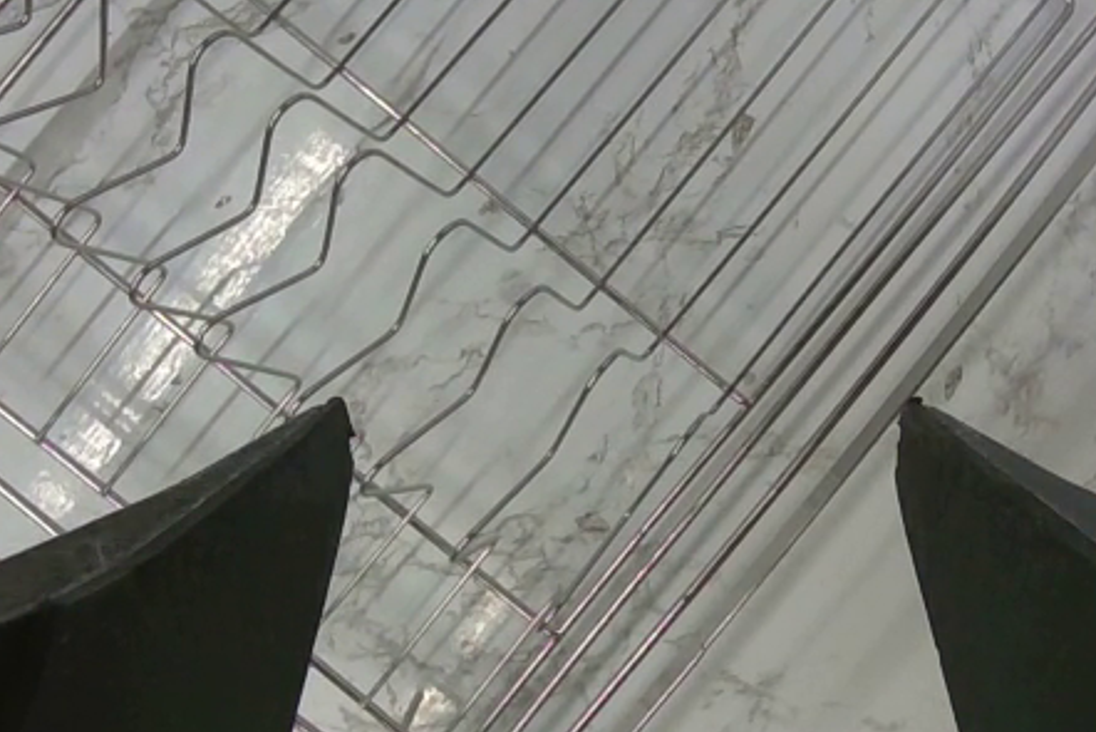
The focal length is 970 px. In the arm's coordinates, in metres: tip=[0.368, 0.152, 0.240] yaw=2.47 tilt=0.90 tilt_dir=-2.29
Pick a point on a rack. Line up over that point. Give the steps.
Rack: at (569, 85)
Where the gripper would land: (596, 374)
Error right in the image ≈ -0.009 m
Error up in the image ≈ 0.111 m
Image right, in the arm's axes = (cos(yaw), sin(yaw)) = (cos(2.47), sin(2.47)) = (-0.783, 0.622)
Image up, in the arm's axes = (-sin(yaw), cos(yaw)) = (-0.622, -0.783)
Move = error right · image right + error up · image up = -0.009 · (-0.783, 0.622) + 0.111 · (-0.622, -0.783) = (-0.062, -0.093) m
Target = tip + move = (0.368, 0.152) + (-0.062, -0.093) = (0.306, 0.059) m
Distance to move = √((-0.062)² + (-0.093)²) = 0.112 m
Lined up before the move (within 0.02 m)? 0.112 ≥ 0.02, so no
